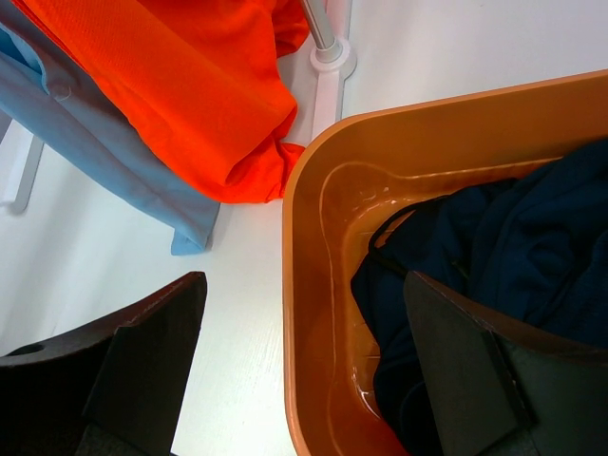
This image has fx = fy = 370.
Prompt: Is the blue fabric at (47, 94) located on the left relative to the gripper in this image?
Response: Yes

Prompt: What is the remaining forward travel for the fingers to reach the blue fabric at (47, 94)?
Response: 182 mm

